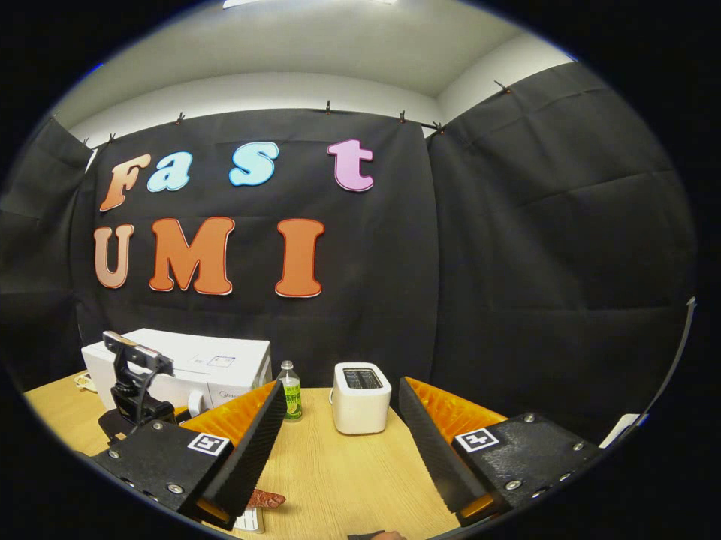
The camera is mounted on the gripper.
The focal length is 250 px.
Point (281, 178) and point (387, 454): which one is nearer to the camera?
point (387, 454)
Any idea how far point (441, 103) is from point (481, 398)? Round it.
~69 inches
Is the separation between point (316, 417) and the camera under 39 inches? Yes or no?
yes
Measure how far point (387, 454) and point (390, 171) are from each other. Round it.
~42 inches
